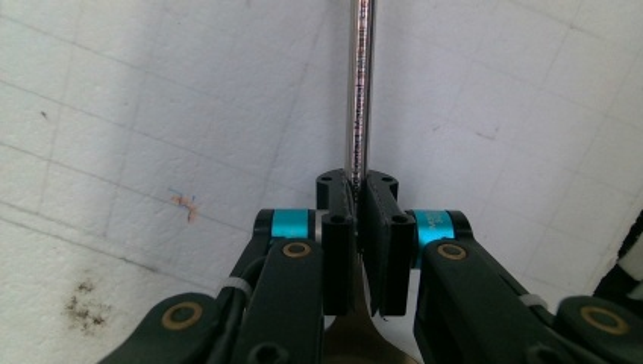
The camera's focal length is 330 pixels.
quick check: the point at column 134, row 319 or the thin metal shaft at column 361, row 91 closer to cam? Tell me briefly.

Looks like the thin metal shaft at column 361, row 91.

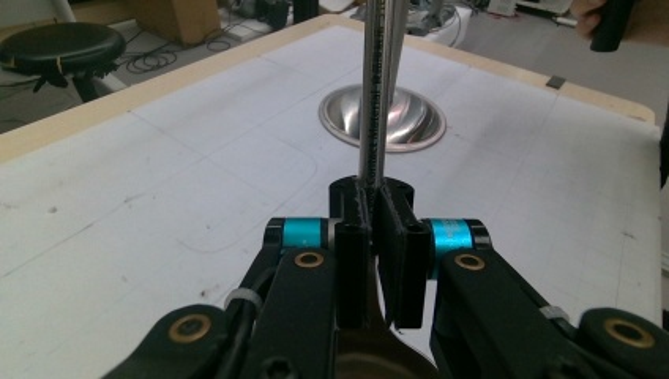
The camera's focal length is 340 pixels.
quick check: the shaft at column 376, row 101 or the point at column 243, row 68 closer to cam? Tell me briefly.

Looks like the shaft at column 376, row 101.

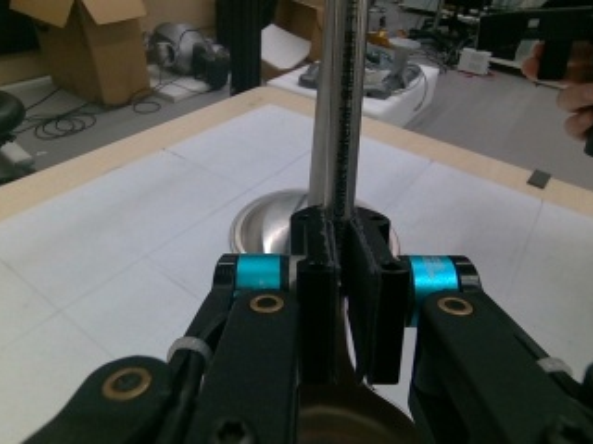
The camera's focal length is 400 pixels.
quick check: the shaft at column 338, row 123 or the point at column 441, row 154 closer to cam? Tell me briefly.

Looks like the shaft at column 338, row 123.

